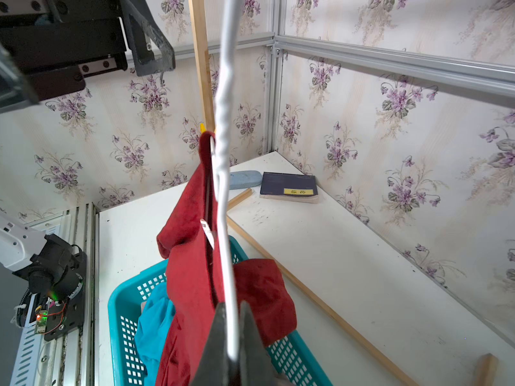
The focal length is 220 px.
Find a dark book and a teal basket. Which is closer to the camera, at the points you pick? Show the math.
Dark book: pixel (282, 185), depth: about 74.9 cm
Teal basket: pixel (294, 362), depth: about 34.0 cm
Compare the depths: 34.0 < 74.9
Closer to the camera: teal basket
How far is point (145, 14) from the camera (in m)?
0.194
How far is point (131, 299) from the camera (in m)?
0.421
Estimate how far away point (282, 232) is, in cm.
61.8
